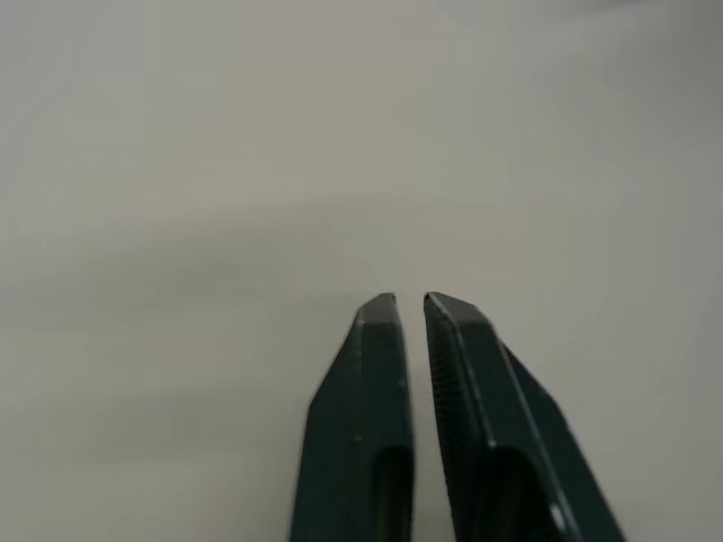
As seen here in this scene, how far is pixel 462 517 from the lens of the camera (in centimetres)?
6.6

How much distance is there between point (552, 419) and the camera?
61 millimetres

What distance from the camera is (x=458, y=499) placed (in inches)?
2.62

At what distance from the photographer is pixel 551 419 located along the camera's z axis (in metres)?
0.061

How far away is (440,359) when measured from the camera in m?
0.077

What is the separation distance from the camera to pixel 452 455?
6.8 cm

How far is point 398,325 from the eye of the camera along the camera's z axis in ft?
0.243
